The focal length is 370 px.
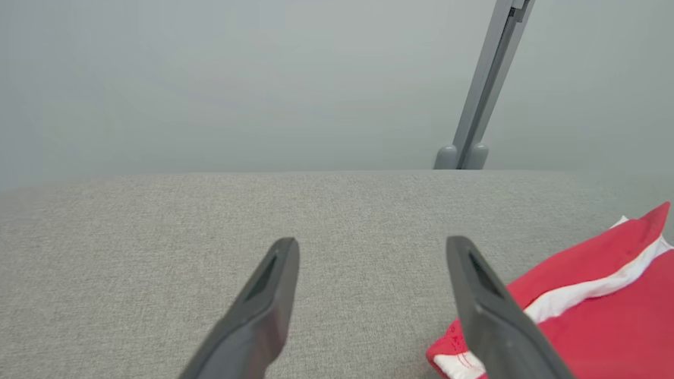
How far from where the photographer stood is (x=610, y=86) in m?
0.69

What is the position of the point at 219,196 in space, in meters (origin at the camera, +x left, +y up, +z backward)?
(0.114, -0.008, -0.384)

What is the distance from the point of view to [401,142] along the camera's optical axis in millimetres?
719

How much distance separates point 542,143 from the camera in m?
0.76

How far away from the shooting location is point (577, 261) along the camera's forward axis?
273 mm

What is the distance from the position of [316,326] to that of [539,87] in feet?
2.13

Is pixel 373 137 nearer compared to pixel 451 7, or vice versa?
pixel 451 7

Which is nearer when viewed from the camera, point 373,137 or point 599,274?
point 599,274

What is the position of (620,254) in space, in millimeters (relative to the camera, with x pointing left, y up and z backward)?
(-239, -54, -281)

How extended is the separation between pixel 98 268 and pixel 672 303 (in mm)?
455

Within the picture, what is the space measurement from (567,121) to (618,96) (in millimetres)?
111

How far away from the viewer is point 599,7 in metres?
0.61

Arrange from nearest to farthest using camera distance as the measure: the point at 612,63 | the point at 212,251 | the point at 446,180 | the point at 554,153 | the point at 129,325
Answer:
the point at 129,325 < the point at 212,251 < the point at 446,180 < the point at 612,63 < the point at 554,153

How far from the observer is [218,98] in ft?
2.08

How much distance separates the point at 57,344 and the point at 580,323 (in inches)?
14.07

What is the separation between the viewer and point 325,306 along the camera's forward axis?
10.71 inches

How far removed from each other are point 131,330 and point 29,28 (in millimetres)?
503

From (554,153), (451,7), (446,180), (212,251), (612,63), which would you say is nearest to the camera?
(212,251)

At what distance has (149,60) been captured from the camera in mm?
589

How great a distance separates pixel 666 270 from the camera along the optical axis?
0.29 metres

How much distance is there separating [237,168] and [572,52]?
648mm

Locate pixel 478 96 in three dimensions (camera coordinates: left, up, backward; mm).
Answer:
(-263, 173, -679)
